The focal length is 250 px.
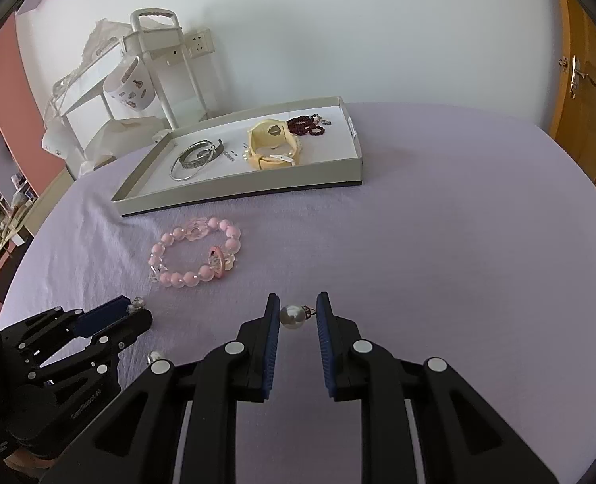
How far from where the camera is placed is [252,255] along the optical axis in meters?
0.183

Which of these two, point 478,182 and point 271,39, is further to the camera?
point 271,39

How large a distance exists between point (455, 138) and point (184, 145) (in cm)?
40.6

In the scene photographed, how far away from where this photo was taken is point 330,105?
32.1 cm

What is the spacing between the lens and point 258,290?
163 mm

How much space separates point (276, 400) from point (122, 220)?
27.7 cm

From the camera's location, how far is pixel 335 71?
58.7 centimetres

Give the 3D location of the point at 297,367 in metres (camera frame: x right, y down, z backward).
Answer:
(0.000, 0.071, -0.126)

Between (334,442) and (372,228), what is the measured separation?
14.9cm

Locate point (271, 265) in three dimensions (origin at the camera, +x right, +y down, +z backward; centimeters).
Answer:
(-1.9, 1.7, -17.4)

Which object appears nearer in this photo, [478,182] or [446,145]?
[478,182]

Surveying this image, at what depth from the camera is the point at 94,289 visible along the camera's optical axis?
188mm

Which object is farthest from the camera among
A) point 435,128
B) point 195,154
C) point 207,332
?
point 195,154

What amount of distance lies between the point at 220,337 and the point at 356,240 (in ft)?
0.383

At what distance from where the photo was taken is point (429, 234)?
16.8 centimetres

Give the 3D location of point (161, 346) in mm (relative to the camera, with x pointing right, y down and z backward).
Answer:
(-97, 75, -143)

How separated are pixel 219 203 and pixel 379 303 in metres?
0.175

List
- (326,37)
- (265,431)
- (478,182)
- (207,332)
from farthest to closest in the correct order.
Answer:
(326,37), (478,182), (207,332), (265,431)

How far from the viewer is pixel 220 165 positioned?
0.924 ft

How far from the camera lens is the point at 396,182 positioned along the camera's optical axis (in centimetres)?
21.1

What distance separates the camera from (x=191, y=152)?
323mm

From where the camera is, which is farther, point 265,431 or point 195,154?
point 195,154

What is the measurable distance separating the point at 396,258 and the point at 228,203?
6.30 inches
